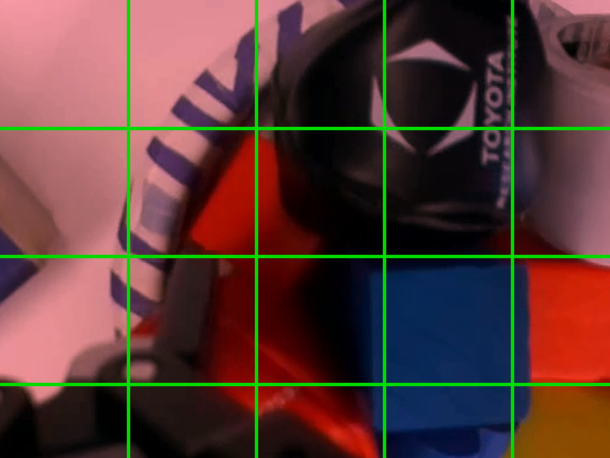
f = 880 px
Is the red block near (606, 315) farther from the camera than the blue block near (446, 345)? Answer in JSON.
{"answer": true}
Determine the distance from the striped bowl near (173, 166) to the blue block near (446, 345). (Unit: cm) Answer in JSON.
{"answer_cm": 7.4}
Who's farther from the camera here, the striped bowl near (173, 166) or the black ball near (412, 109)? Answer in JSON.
{"answer": "striped bowl"}
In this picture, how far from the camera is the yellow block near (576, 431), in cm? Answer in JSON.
{"answer_cm": 21.7}
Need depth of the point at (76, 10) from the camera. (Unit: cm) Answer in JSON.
{"answer_cm": 22.0}
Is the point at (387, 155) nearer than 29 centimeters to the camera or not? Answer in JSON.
{"answer": true}
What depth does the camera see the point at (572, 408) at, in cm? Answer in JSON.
{"answer_cm": 21.7}
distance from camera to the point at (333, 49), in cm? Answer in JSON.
{"answer_cm": 17.0}
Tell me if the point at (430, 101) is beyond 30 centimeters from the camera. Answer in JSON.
{"answer": false}
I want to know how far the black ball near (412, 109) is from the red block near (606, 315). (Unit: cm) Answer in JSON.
{"answer_cm": 7.7}
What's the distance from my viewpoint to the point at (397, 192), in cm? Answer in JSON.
{"answer_cm": 16.9}
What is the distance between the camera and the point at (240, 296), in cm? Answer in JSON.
{"answer_cm": 19.3}
